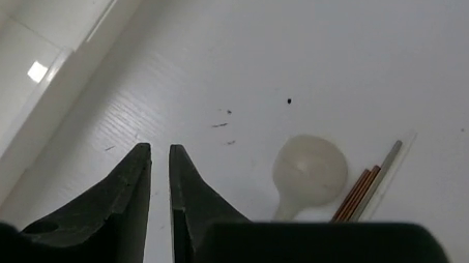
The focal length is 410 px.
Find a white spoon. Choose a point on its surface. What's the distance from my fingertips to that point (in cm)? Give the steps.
Where the fingertips would meet: at (159, 152), depth ≈ 14.9 cm
White spoon: at (309, 166), depth ≈ 25.6 cm
Ahead = object depth - fingertip depth = 25.6 - 14.9 = 10.7 cm
Right of the fingertips ≈ 9.1 cm
Down from the fingertips ≈ 2.2 cm
Total distance = √(ahead² + right² + down²) = √(10.7² + 9.1² + 2.2²) = 14.2 cm
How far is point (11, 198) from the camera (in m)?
0.294
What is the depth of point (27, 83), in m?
0.305
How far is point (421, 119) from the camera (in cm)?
27.7
